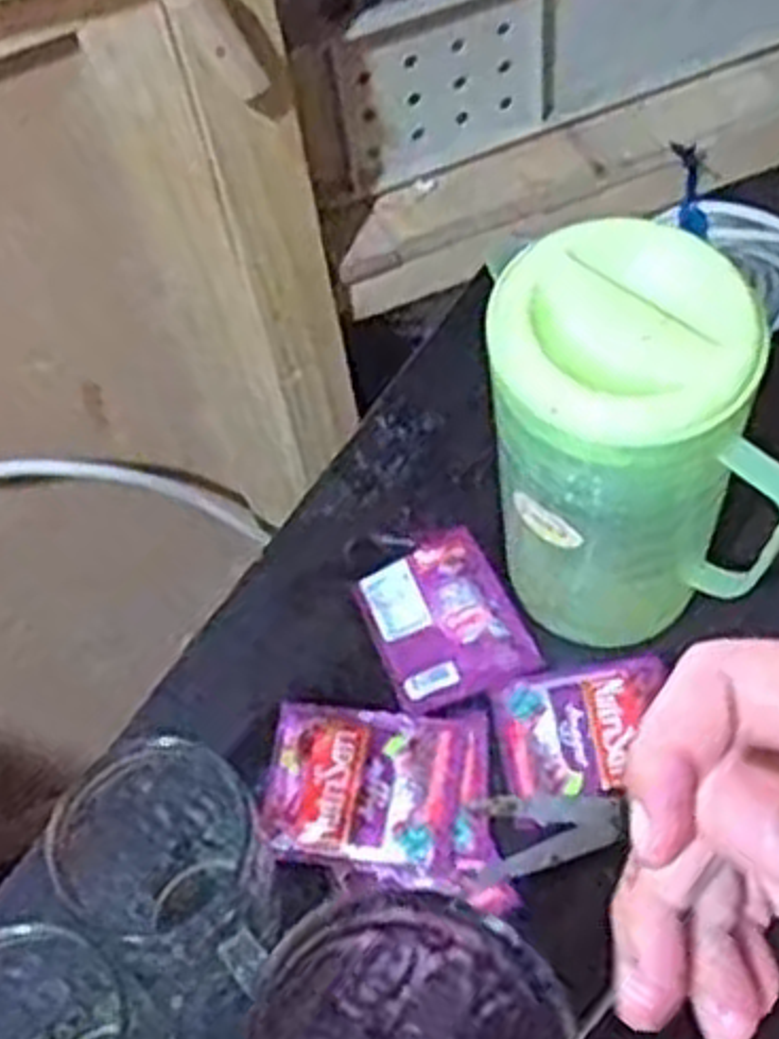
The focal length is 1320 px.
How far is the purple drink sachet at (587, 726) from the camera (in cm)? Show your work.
Edges: (492, 696), (656, 696)
Real size ≈ 7.9 cm
Apparent size = 656 - 492 = 164 px
Depth = focal length · real size / apparent size = 1320 · 7.9 / 164 = 63.6 cm
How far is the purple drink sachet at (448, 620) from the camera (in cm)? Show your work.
Edges: (419, 541), (484, 695)
Real size ≈ 8.3 cm
Apparent size = √((484 - 419)² + (695 - 541)²) = 167 px
Depth = focal length · real size / apparent size = 1320 · 8.3 / 167 = 65.6 cm
